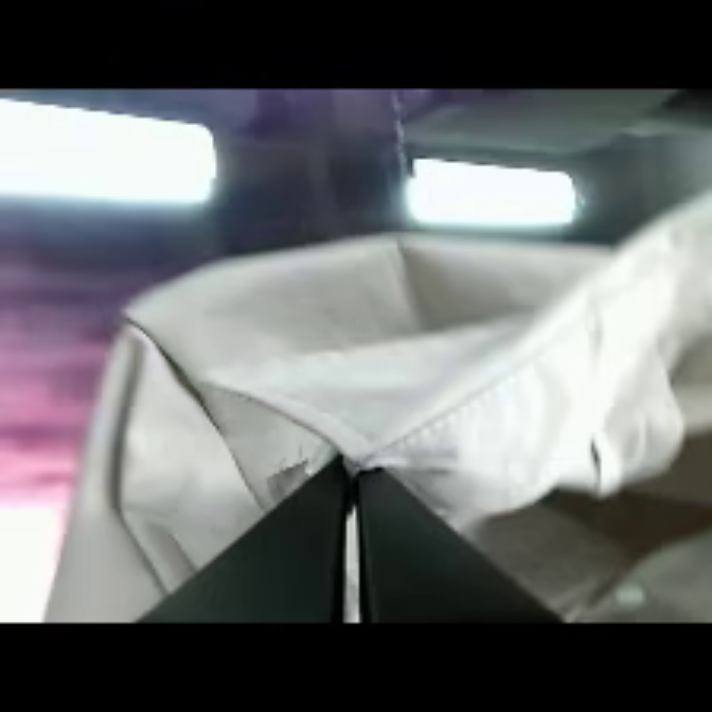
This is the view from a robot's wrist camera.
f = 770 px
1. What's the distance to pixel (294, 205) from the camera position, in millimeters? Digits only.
350
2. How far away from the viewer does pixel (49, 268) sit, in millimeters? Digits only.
281
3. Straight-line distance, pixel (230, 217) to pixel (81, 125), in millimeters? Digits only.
70
